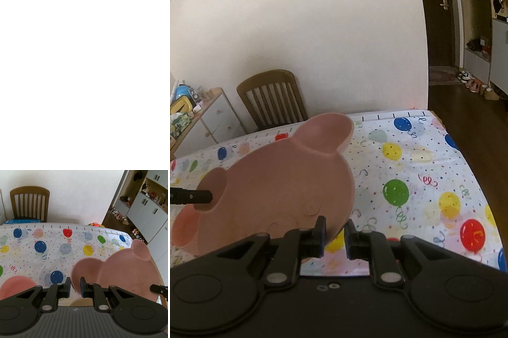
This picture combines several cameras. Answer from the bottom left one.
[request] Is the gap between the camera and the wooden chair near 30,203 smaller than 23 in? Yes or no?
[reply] no
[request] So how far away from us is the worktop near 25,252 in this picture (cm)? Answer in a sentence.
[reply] The worktop near 25,252 is at a depth of 29.4 cm.
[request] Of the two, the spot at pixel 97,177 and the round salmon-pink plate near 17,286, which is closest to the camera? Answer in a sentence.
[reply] The nearer to the camera, of the spot at pixel 97,177 and the round salmon-pink plate near 17,286, is the round salmon-pink plate near 17,286.
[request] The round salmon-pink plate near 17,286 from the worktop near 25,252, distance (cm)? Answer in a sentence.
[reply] The straight-line distance between the round salmon-pink plate near 17,286 and the worktop near 25,252 is 13.9 cm.
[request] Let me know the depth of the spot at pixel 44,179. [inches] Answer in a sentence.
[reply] Looking through the camera, the spot at pixel 44,179 is about 26.8 in away.
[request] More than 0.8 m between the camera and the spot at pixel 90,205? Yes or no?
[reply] yes
